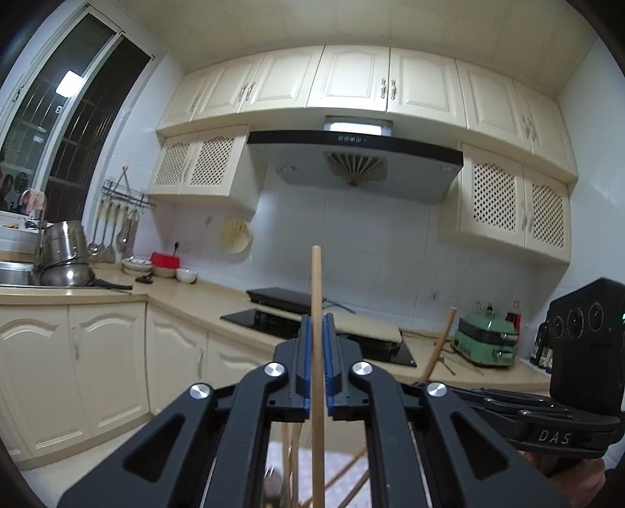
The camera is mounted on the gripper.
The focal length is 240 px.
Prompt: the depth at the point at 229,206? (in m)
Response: 1.43 m

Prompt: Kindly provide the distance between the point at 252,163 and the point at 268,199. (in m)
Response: 0.26 m

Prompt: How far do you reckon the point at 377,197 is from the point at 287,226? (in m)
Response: 0.55 m

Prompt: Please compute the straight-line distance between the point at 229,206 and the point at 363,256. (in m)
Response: 0.88 m

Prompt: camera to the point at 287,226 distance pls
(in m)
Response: 1.40 m

